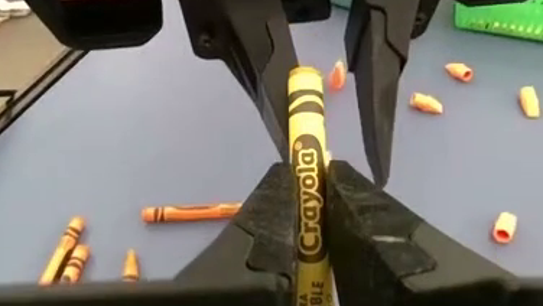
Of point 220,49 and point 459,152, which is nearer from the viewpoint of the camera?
point 220,49

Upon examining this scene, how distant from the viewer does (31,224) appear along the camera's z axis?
0.307 meters

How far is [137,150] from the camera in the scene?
349 mm

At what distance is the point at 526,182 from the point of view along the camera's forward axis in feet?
1.062

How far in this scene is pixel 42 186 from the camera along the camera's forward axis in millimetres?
327

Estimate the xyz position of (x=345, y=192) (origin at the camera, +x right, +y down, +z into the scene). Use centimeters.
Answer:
(1.4, 0.7, 8.8)

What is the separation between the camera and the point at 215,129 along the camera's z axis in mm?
362

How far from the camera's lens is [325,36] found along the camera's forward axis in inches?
17.37

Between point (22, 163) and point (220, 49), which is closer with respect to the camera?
point (220, 49)

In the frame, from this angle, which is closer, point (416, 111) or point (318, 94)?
point (318, 94)

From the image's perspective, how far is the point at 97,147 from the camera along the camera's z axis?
35.1cm

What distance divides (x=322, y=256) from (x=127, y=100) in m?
0.320

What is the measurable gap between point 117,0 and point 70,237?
17.4 centimetres

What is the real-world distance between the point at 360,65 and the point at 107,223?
0.221m

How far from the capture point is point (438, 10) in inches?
18.47

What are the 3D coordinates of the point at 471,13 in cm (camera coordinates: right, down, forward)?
(18.4, -12.8, 42.6)
